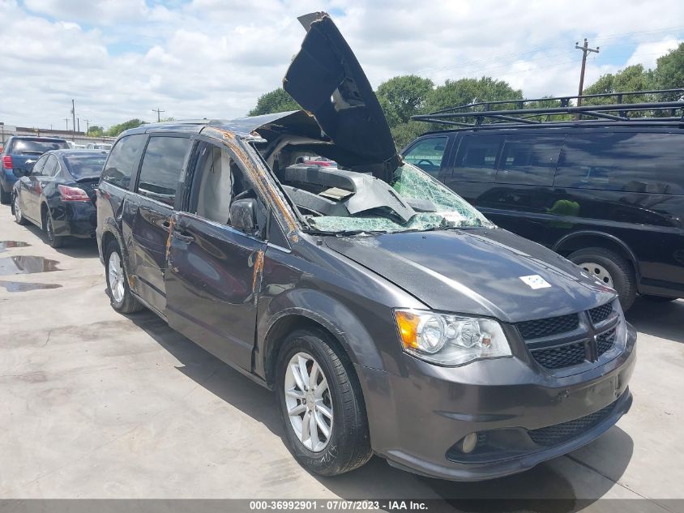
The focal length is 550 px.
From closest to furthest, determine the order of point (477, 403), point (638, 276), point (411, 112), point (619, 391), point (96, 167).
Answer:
1. point (477, 403)
2. point (619, 391)
3. point (638, 276)
4. point (96, 167)
5. point (411, 112)

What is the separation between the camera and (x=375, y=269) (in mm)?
2807

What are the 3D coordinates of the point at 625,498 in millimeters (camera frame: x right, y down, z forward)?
(1501, 1284, 2923)

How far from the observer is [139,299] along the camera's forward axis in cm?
501

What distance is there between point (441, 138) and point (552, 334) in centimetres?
500

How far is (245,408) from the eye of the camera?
3.81 m

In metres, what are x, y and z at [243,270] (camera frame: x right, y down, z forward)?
(-0.61, 0.09, 3.44)

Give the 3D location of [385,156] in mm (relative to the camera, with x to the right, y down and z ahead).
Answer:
(358, -823, 4554)

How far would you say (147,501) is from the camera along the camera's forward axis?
2.80 m

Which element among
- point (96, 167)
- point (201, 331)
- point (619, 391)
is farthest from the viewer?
point (96, 167)

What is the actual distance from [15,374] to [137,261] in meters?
1.27

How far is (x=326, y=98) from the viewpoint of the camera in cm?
402

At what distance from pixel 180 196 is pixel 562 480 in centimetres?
319

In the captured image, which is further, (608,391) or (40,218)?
(40,218)

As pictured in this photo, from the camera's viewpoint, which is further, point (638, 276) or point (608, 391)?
point (638, 276)

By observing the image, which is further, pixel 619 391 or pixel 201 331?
pixel 201 331

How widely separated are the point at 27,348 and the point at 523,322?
4.20 m

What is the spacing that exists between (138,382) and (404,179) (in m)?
2.66

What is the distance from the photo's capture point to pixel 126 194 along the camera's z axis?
16.8ft

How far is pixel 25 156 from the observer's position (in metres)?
14.4

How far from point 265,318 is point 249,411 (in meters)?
0.91

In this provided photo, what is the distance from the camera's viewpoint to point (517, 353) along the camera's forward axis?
2538 mm

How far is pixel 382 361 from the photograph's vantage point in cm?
256
